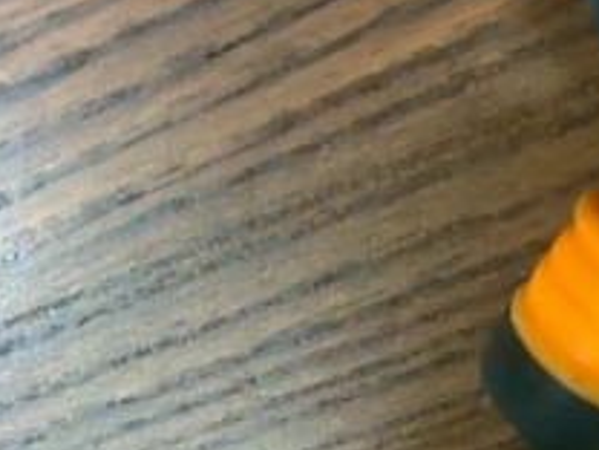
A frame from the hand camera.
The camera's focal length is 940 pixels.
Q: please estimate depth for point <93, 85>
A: 8.3 cm
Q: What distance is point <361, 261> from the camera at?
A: 8.3 cm
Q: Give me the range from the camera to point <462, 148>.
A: 7.8 cm
